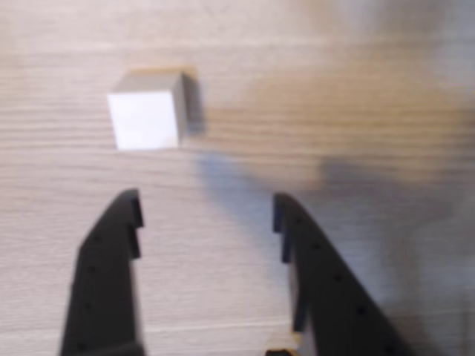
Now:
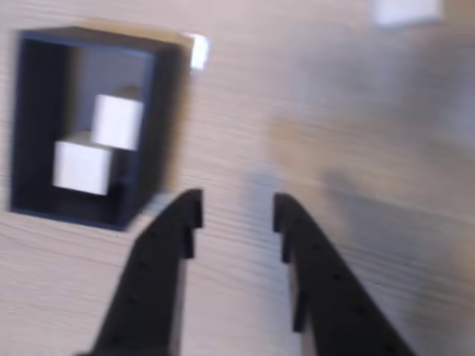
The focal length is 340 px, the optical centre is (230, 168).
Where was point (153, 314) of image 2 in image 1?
on the gripper
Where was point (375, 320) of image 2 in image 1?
on the gripper
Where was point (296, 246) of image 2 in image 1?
on the gripper
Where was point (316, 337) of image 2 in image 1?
on the gripper
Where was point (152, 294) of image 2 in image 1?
on the gripper
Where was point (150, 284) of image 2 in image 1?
on the gripper
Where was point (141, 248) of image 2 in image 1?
on the gripper
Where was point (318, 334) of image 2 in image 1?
on the gripper
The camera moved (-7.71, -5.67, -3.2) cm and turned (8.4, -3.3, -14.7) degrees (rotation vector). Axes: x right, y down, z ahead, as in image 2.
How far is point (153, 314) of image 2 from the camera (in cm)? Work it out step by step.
In image 1: it moves with the camera, so can't triangulate
Depth by eye: about 7.3 cm
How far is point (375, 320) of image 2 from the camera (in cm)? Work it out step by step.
In image 1: it moves with the camera, so can't triangulate
Depth by eye: about 6.9 cm
